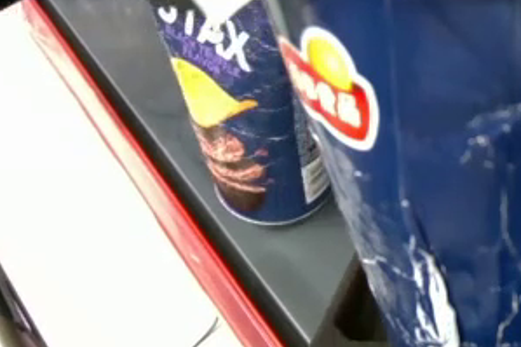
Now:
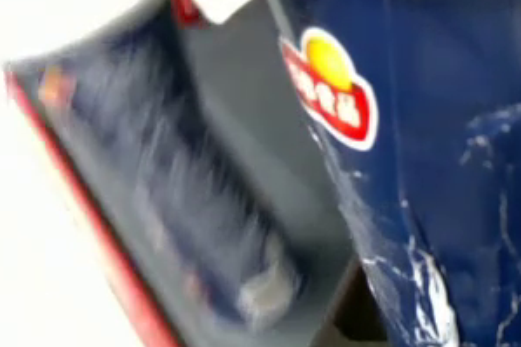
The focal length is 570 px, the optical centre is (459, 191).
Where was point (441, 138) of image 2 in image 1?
on the gripper
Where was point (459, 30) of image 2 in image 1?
on the gripper
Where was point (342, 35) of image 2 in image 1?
on the gripper
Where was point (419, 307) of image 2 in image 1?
on the gripper
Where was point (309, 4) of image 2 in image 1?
on the gripper
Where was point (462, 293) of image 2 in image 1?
on the gripper
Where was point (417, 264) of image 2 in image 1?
on the gripper
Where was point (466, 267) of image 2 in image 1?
on the gripper
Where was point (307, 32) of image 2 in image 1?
on the gripper
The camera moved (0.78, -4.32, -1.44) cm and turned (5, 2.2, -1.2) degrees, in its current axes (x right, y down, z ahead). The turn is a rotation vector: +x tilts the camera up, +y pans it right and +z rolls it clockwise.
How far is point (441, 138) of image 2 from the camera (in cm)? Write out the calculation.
Same point in image 1: it moves with the camera, so can't triangulate
Depth by eye ~ 5.0 cm
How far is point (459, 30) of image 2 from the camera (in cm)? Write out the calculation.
Same point in image 1: it moves with the camera, so can't triangulate
Depth by eye ~ 4.4 cm
